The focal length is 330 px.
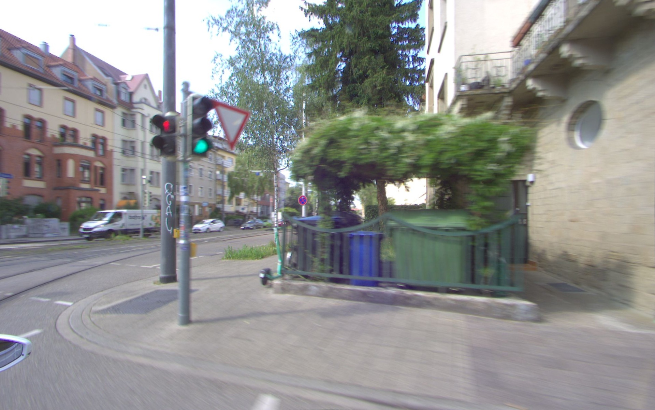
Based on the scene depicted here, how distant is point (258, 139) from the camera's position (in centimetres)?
1491

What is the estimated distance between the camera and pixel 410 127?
214 inches

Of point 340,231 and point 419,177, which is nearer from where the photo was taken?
point 419,177

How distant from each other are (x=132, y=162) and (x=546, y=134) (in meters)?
46.3

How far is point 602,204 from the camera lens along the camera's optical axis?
612cm

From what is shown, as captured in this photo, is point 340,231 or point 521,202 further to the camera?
point 521,202

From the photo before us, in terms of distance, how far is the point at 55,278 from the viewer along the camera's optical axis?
329 inches

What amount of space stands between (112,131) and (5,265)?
117 ft

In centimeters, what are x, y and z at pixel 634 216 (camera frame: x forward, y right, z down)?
(533, 488, 7)

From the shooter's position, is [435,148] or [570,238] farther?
[570,238]

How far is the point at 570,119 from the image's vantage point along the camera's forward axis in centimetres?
723

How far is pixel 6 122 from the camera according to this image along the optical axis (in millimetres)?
29411

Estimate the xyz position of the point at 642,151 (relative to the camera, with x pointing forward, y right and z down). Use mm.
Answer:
(5158, 4837, -886)

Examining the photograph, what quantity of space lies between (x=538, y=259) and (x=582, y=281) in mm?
2120

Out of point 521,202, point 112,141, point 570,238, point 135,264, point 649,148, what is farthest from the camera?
point 112,141

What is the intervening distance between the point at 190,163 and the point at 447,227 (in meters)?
3.91

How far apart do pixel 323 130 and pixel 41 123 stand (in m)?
41.5

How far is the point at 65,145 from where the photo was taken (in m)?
33.5

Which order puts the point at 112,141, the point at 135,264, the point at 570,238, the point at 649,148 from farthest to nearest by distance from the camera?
the point at 112,141 → the point at 135,264 → the point at 570,238 → the point at 649,148

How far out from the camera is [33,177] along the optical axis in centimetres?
3161

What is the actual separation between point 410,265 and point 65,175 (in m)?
39.5

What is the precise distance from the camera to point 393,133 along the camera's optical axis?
5455 mm

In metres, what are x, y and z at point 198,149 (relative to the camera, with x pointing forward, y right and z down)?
(4.69, -1.82, -0.83)
